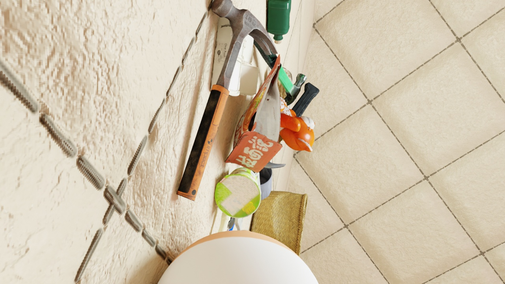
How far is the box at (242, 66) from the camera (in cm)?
69.6
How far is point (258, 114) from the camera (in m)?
0.755
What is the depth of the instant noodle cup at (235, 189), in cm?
81.2
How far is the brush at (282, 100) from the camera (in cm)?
118.7
